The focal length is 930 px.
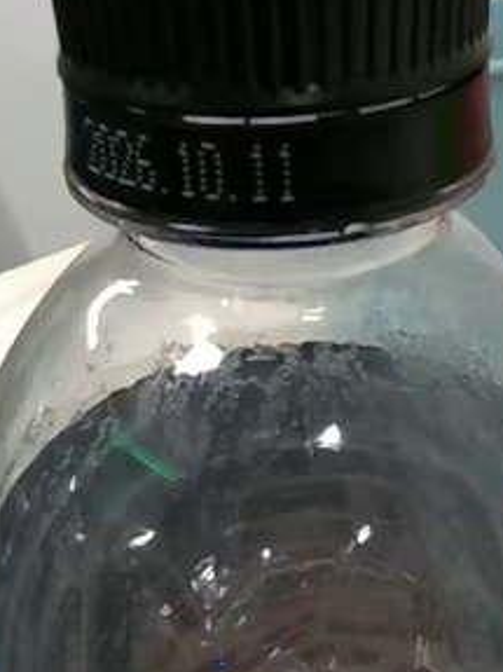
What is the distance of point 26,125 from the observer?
1262 millimetres

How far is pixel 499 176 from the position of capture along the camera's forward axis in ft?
0.859

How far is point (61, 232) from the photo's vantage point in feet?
4.308

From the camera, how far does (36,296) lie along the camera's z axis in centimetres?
82.0
